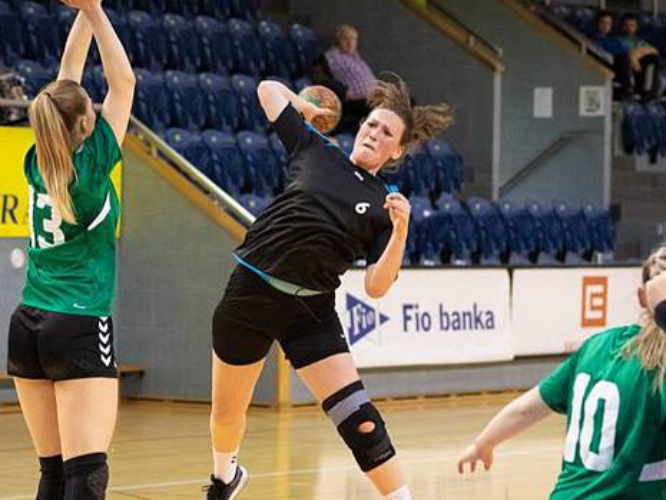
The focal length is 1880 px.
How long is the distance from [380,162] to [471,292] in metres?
11.2

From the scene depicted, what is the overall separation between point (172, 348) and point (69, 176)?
11626 mm

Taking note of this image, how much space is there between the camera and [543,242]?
21.3 metres

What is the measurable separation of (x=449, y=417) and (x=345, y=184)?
9271mm

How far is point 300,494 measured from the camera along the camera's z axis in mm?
11889

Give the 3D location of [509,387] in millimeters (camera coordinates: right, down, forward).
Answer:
(1894, 1478, 20141)

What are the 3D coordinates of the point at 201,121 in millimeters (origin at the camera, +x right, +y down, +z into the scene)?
(-1388, -1357, 19776)

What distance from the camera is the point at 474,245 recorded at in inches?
807

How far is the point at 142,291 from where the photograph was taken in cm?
1831

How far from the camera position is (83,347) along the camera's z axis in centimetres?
652

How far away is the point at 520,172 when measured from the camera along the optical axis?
77.1ft

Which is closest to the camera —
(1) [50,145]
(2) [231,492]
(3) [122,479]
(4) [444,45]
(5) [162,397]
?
(1) [50,145]

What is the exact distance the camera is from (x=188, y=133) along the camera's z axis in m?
19.0

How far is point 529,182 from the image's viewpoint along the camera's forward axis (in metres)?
23.4

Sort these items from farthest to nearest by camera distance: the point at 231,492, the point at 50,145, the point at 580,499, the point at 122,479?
the point at 122,479
the point at 231,492
the point at 50,145
the point at 580,499

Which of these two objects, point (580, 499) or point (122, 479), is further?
point (122, 479)

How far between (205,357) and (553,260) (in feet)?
17.2

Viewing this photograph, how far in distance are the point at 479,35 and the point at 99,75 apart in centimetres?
673

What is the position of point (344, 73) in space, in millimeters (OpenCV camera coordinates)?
(126, -1937, 20674)

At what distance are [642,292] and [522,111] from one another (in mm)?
19231

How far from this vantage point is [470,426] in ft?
54.1

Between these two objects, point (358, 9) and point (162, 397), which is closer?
point (162, 397)

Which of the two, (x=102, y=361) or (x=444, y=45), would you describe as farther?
(x=444, y=45)
